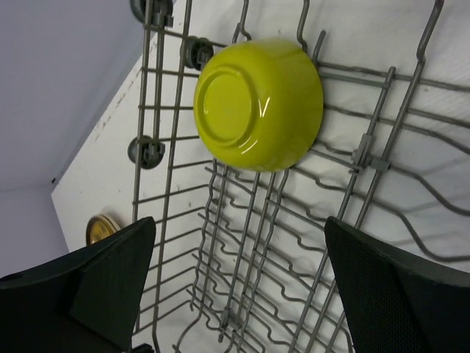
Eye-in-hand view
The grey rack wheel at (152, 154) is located 133 millimetres from the end effector's fingertips.
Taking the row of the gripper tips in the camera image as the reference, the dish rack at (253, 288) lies below it.
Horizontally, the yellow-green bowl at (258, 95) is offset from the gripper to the right.
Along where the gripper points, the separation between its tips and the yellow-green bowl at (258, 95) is 81 millimetres.
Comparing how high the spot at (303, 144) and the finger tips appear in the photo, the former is higher.
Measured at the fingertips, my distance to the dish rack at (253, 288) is 181 millimetres.
